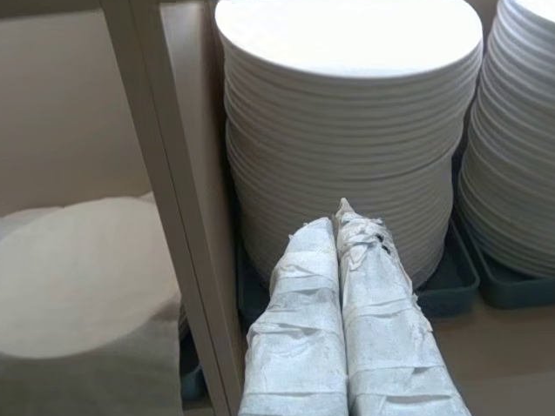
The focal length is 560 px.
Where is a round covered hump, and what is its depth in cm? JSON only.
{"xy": [382, 30], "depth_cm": 47.1}
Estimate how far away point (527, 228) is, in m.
0.589
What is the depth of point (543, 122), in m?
0.519
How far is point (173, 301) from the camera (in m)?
0.547
